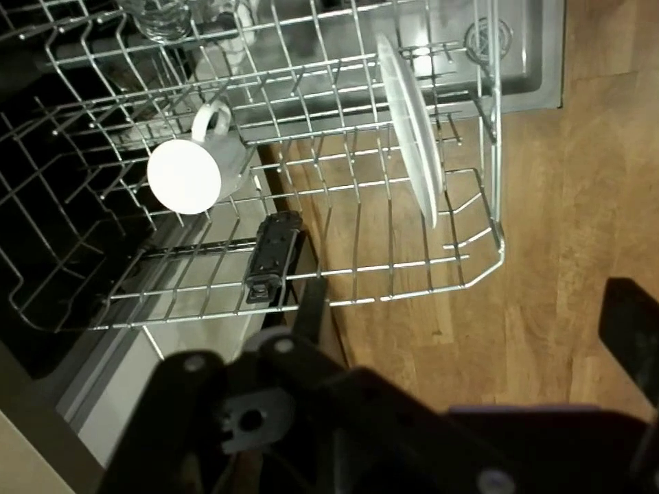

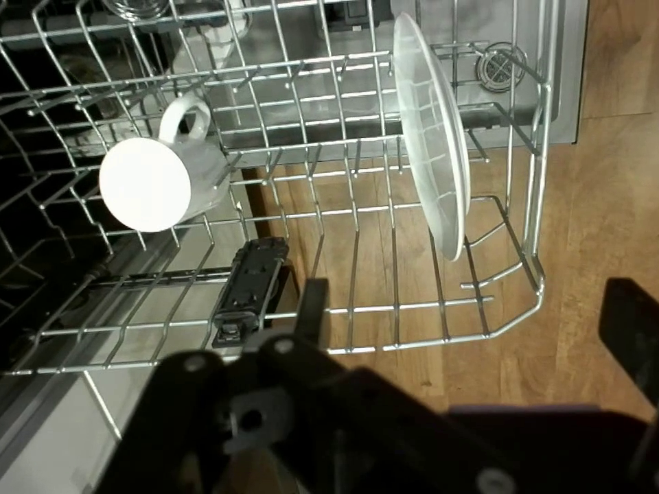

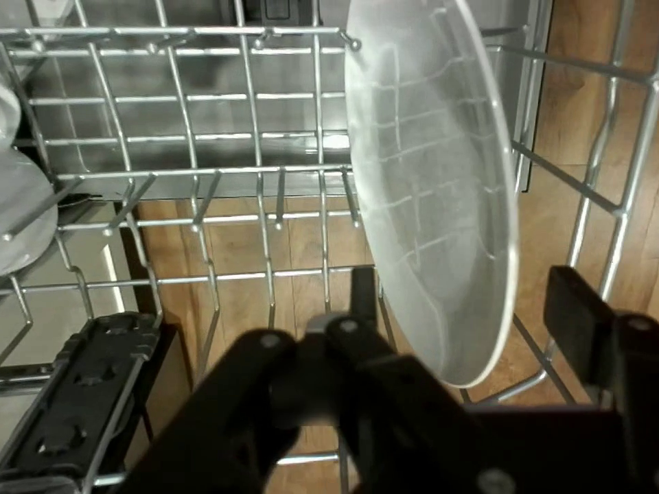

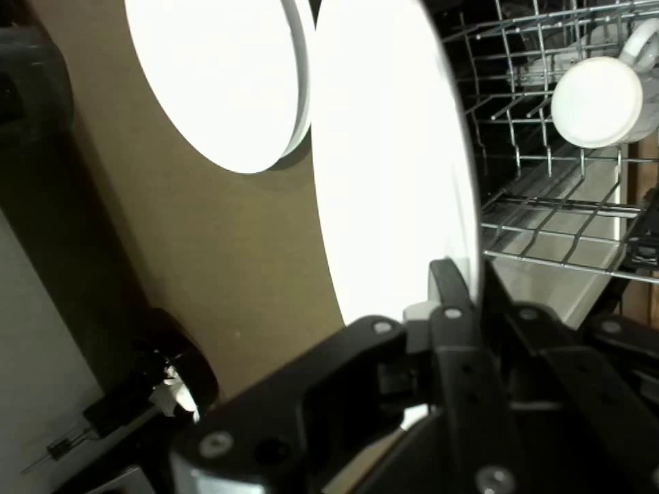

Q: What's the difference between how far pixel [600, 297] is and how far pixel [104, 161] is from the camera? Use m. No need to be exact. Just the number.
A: 0.27
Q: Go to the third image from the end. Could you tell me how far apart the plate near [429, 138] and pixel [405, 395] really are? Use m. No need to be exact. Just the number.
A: 0.39
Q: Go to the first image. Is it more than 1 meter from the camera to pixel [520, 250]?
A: Yes
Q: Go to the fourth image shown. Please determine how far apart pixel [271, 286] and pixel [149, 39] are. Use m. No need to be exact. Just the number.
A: 0.28
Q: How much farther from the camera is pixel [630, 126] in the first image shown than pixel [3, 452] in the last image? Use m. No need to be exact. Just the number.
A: 0.26
